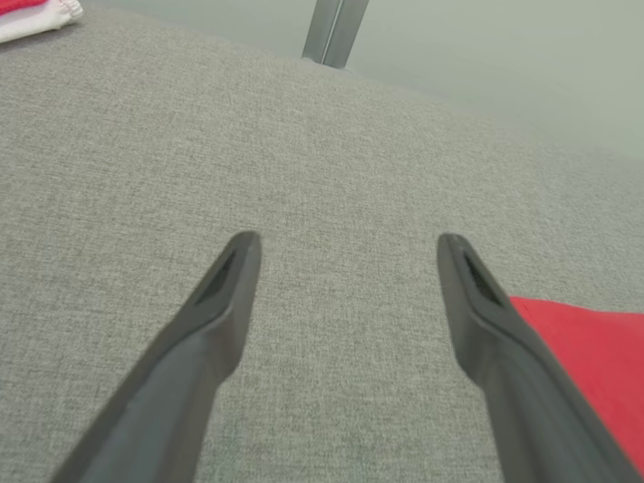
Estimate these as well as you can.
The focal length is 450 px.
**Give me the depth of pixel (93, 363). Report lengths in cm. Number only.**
15.9

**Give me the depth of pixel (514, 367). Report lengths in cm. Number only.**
7.1

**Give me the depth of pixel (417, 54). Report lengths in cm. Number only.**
69.7

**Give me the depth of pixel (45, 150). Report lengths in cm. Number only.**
21.5

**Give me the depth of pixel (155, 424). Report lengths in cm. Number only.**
6.4

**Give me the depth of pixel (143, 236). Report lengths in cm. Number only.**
19.8

